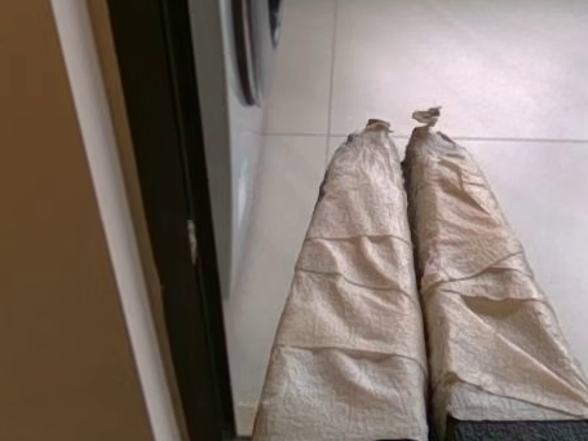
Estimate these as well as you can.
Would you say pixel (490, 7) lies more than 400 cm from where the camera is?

No

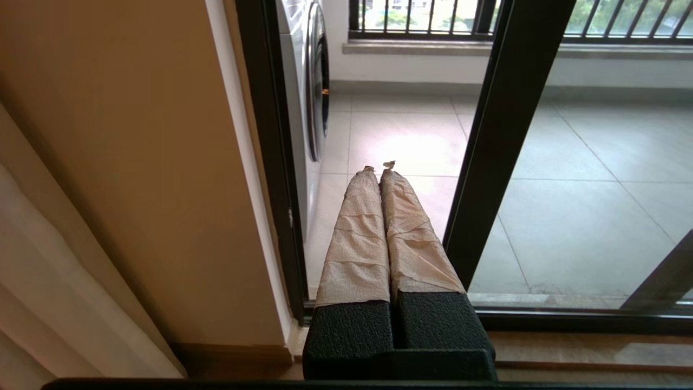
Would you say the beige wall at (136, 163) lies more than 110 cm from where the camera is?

No

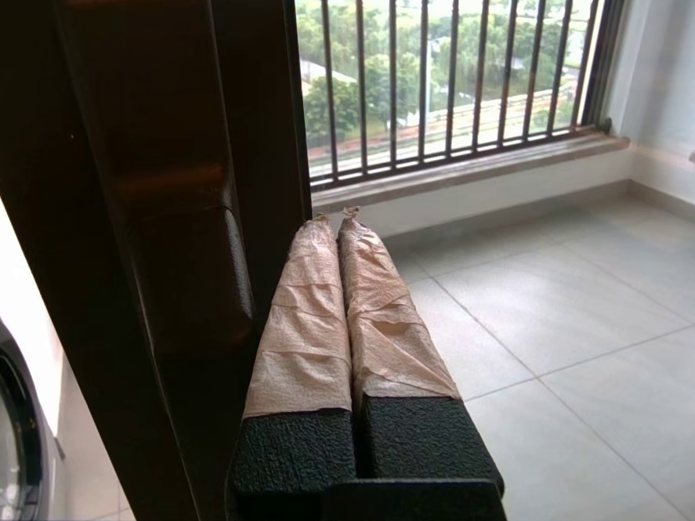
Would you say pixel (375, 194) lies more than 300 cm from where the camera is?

No

